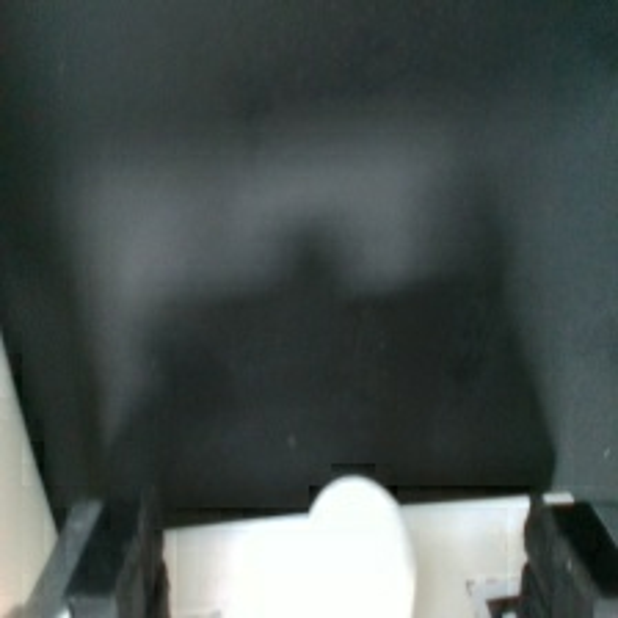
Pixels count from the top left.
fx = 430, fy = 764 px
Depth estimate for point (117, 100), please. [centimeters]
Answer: 7.6
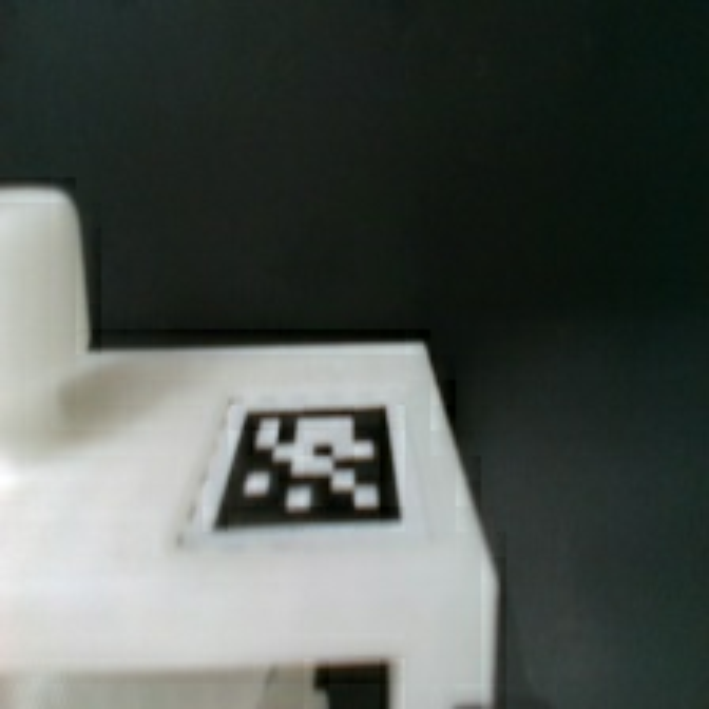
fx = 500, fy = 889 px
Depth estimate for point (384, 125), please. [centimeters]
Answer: 8.8
